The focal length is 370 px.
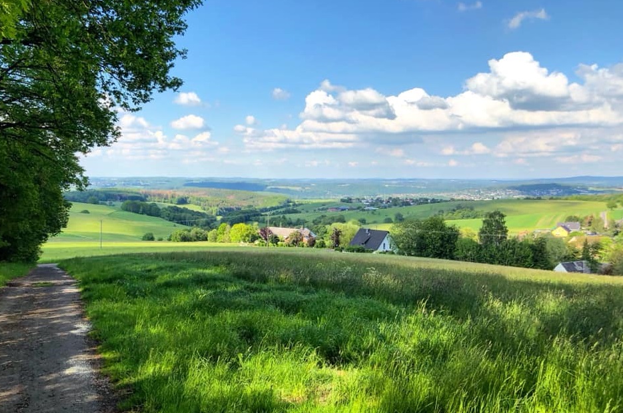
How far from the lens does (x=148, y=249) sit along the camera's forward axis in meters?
63.7

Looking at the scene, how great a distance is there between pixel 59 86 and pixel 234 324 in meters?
8.22

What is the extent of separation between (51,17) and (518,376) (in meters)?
10.2

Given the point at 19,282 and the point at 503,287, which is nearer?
the point at 503,287

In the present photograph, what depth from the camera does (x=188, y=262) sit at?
18.7 metres

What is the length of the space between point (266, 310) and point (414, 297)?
3.98 m

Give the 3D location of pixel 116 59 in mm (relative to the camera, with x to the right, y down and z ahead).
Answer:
(-5201, -3911, 9757)

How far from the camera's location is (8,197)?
2209 cm

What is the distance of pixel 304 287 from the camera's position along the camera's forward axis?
37.0 ft

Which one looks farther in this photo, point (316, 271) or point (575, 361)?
point (316, 271)

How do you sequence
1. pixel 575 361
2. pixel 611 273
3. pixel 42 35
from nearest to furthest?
1. pixel 575 361
2. pixel 42 35
3. pixel 611 273

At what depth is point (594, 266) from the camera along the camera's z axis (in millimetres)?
77730

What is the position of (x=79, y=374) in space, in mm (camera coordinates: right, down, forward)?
(-3437, 2495, 5427)

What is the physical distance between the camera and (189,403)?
13.4 feet

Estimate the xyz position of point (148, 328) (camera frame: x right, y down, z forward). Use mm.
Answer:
(-3058, 2301, 6888)

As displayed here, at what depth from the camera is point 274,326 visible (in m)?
6.69

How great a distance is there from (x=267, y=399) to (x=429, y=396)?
1763 millimetres

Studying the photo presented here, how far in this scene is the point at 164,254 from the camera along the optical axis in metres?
27.6

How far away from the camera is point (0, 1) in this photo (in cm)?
497

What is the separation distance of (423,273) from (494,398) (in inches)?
553

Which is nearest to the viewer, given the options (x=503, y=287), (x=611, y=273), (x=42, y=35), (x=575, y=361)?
(x=575, y=361)

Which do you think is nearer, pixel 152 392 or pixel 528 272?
pixel 152 392

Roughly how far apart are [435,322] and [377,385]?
116 inches
